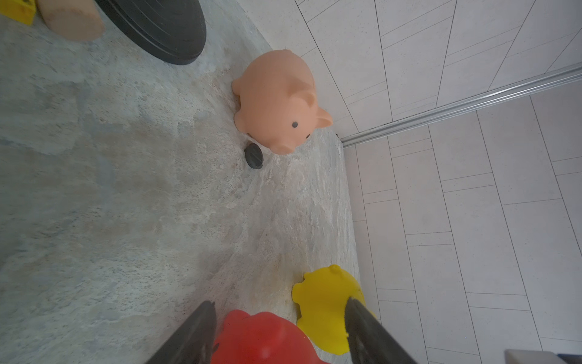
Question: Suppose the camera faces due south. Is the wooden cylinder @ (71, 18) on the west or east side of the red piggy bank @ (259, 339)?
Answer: East.

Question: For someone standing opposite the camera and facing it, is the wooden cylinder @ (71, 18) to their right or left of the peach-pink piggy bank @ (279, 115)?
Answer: Right.

